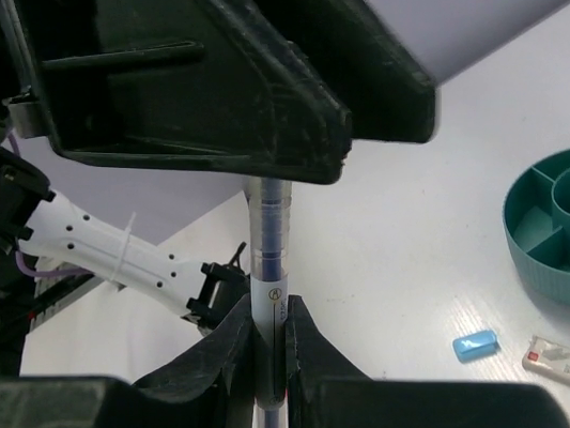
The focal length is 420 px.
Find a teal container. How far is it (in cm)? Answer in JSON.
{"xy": [563, 205], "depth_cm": 40.0}
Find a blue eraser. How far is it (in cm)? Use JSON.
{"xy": [477, 345], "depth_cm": 44.9}
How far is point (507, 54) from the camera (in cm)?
65.7
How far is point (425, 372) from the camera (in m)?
0.474
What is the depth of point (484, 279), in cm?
49.3
